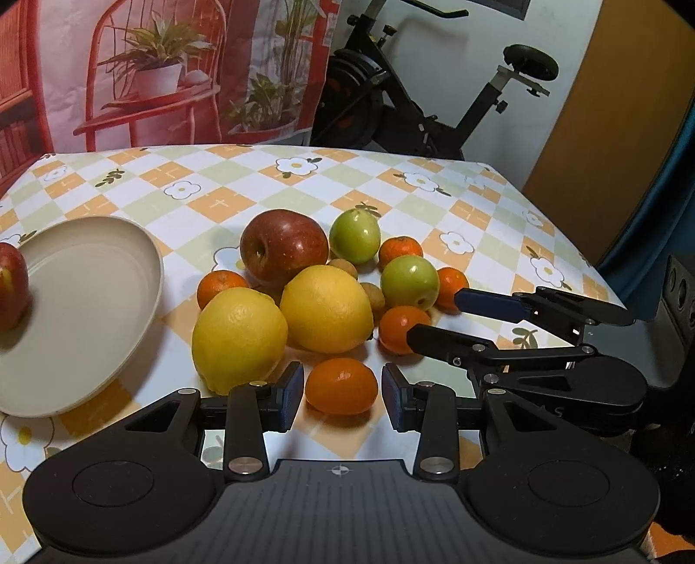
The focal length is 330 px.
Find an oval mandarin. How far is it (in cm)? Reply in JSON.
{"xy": [341, 385], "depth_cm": 18.2}
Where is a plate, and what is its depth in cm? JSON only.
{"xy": [109, 304], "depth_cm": 20.7}
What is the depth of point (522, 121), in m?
1.102
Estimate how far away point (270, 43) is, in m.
0.814
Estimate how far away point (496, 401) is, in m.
0.088
